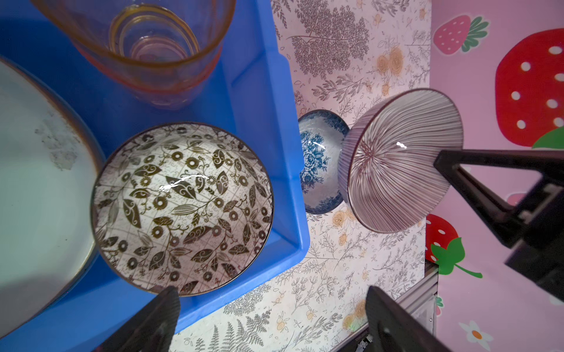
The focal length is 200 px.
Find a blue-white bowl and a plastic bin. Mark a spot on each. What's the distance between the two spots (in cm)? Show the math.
Blue-white bowl: pixel (317, 162), depth ≈ 28.9 cm
Plastic bin: pixel (262, 100), depth ≈ 17.1 cm
Gap in the image plane ≈ 8.4 cm
Depth gap = 28.9 - 17.1 = 11.8 cm
Straight-line distance = √(gap in the image plane² + depth gap²) = √(8.4² + 11.8²) = 14.5 cm
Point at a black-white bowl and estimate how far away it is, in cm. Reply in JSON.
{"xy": [182, 207], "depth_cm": 18.0}
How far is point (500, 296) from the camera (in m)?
0.44
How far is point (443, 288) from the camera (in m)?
0.54
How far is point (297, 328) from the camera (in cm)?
32.8
